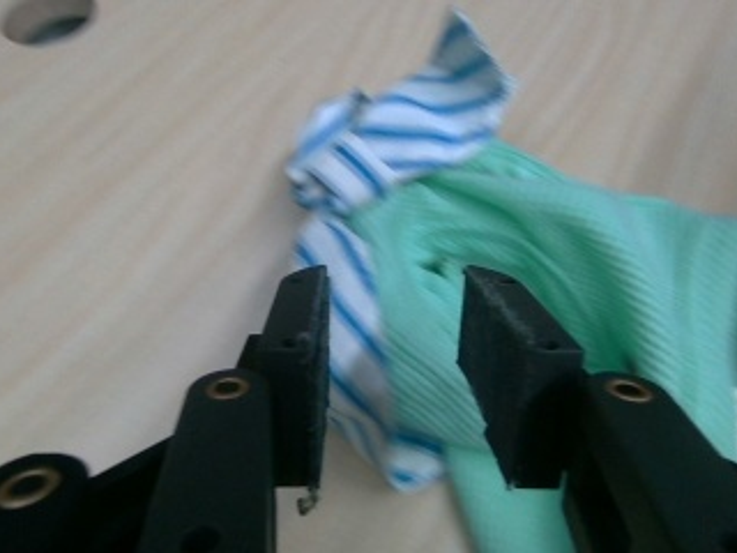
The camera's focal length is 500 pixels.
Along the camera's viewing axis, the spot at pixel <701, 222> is 6 inches out.
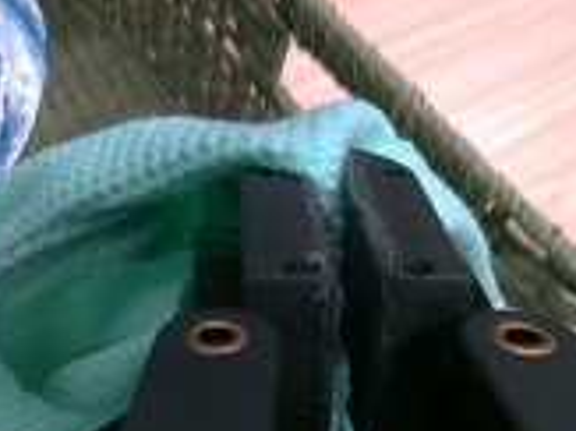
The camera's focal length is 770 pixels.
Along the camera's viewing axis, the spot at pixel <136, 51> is 13 inches out.
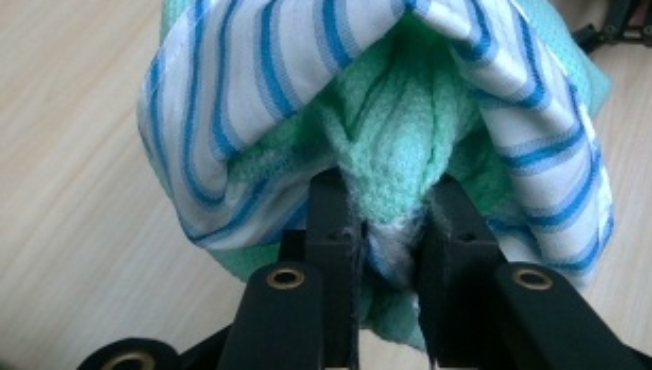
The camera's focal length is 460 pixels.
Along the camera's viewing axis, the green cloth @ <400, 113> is 4 inches out.
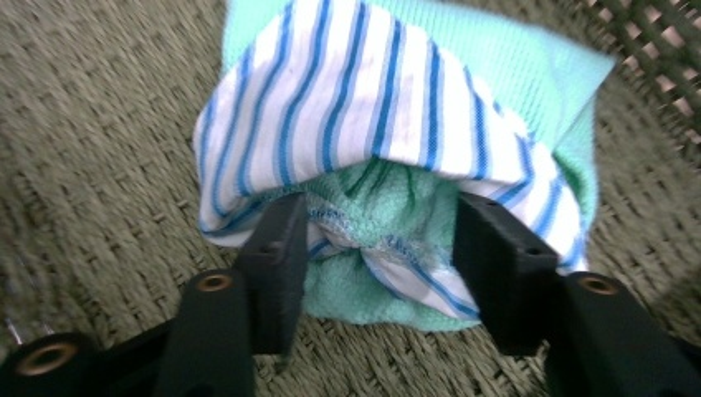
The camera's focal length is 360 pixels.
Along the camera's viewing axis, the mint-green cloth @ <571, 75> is 5 inches out.
